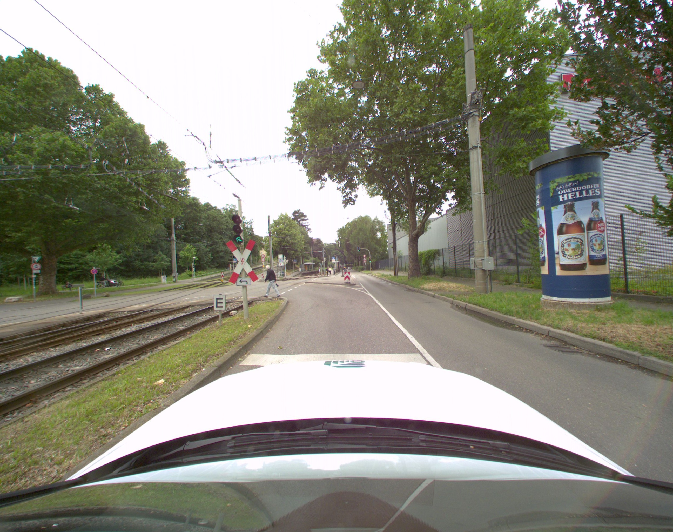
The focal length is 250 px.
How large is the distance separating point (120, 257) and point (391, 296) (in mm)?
55418

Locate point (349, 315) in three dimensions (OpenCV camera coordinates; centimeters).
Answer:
(27, 157, 785)

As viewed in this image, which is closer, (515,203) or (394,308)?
(394,308)

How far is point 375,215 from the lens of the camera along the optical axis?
251ft

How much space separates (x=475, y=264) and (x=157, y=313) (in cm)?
1352

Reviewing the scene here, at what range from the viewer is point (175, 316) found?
10.2 metres

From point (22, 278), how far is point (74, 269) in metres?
12.5

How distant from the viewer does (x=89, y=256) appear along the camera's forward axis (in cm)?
3837

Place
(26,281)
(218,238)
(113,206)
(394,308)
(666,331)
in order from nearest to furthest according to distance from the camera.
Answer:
(666,331) < (394,308) < (113,206) < (26,281) < (218,238)

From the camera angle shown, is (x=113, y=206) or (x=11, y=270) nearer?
(x=113, y=206)

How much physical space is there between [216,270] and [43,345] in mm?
62137

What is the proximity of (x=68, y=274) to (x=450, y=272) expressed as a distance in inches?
2284

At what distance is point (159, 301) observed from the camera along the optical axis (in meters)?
15.8

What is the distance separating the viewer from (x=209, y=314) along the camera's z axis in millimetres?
10218

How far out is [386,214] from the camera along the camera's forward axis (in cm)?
2915

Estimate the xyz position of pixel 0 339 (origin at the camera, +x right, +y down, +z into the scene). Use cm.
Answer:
(-977, 211, 722)

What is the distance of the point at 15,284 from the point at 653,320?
6243 cm

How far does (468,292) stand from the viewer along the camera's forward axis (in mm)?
12131

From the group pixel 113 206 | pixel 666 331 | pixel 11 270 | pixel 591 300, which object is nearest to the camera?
pixel 666 331

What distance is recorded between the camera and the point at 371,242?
2690 inches

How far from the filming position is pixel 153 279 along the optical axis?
45.2m

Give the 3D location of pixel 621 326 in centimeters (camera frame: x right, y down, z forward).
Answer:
(523, 114, 470)

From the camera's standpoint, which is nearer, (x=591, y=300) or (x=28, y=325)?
(x=591, y=300)
